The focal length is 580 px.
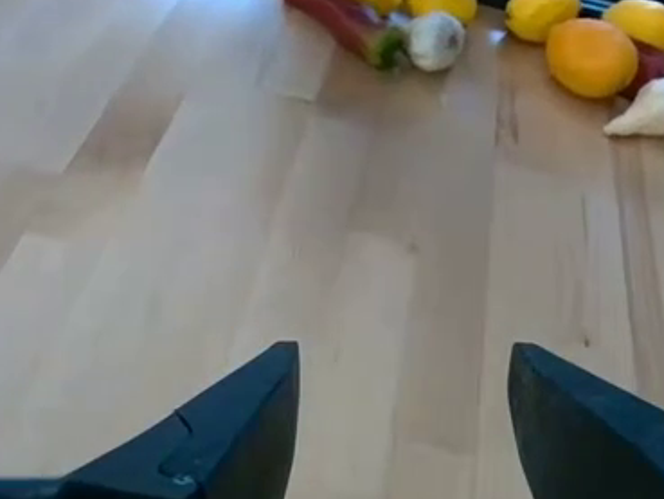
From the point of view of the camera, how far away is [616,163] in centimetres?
44.6

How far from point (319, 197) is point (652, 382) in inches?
9.31

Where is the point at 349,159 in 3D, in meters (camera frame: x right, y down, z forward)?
(0.013, -0.064, 0.418)

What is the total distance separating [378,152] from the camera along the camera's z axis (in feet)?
1.40

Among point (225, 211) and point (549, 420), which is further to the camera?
point (225, 211)

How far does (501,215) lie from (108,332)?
0.26 m

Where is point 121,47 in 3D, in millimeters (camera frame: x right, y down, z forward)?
(-163, -156, 463)

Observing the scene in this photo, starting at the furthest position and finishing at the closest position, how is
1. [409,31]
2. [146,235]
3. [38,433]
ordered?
[409,31], [146,235], [38,433]

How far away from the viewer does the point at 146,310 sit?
1.087 feet

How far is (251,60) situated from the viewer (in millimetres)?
471

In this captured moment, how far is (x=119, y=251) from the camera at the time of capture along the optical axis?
0.35 metres

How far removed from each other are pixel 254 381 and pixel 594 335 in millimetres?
317

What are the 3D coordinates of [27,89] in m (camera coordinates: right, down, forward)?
(-0.217, -0.114, 0.426)

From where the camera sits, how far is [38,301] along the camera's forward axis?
328 millimetres

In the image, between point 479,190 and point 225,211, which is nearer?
point 225,211

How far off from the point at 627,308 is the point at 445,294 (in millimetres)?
120

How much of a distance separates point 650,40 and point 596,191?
16.2cm

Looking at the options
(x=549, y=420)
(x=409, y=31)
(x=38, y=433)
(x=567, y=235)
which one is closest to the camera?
(x=549, y=420)

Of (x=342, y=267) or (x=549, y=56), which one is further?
(x=549, y=56)

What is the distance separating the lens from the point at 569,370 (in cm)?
9.1

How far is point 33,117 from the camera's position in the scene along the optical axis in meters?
0.41

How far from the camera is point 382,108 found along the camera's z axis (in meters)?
0.45

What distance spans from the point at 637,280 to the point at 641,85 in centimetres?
18.8
